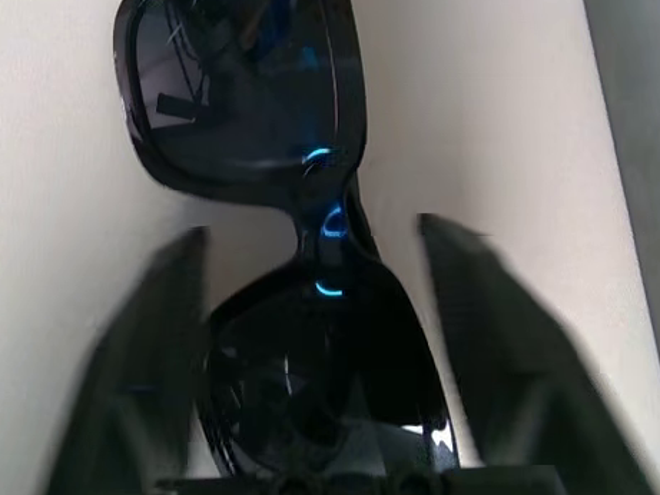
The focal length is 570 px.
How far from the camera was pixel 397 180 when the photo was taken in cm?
13.8

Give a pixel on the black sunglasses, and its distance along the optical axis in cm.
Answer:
(249,142), 11.4 cm

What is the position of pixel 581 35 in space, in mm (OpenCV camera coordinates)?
(65, -55, 148)

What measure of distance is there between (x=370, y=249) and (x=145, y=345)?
48 millimetres

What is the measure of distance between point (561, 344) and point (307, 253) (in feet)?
0.157

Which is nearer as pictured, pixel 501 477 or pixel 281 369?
pixel 501 477

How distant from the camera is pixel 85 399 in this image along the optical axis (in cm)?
8.0

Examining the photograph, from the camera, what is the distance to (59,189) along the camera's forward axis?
0.394 ft

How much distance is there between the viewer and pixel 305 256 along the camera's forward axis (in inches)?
4.46

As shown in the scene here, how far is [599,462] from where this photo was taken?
7.6cm

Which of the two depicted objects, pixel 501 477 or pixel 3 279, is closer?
pixel 501 477

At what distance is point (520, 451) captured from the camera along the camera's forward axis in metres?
0.089

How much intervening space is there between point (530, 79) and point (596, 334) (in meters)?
0.066

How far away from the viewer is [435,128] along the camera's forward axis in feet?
0.458

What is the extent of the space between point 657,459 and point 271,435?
104 mm

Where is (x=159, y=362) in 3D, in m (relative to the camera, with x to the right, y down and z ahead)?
(-0.027, 0.018, 0.087)

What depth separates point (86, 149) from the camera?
0.121 metres

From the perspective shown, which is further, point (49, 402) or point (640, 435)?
point (640, 435)
